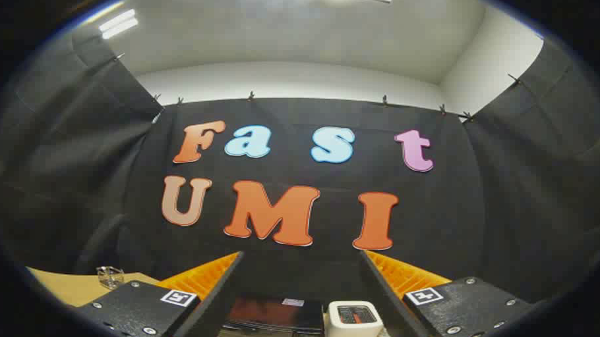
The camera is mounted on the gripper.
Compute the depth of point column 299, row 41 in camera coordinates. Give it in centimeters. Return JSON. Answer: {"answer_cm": 216.0}
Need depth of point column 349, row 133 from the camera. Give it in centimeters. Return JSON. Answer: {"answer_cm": 112.0}
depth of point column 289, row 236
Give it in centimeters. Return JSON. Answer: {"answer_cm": 89.5}
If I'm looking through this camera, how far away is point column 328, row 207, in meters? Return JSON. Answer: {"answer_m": 0.938}
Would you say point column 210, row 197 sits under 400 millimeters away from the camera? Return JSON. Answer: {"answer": false}
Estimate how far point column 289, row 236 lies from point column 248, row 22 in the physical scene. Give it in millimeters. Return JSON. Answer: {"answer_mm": 2564}
